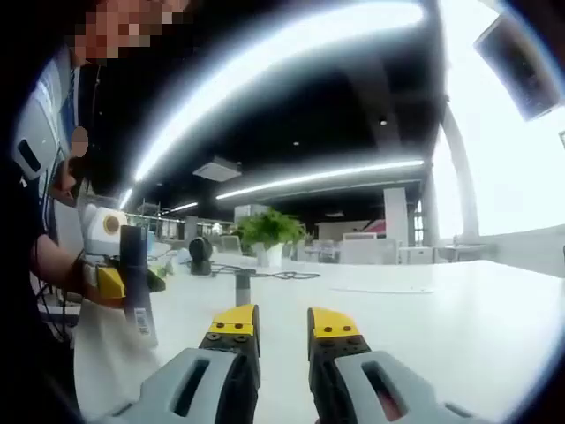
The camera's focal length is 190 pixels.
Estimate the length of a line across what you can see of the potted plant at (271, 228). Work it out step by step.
True size ≈ 25.4 cm
Opposite edges: (254, 250), (283, 214)
Size in the image = √((283 - 254)² + (250 - 214)²) = 46 px
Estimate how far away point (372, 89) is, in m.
1.79
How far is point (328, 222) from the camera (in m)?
5.47
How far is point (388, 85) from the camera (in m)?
1.66
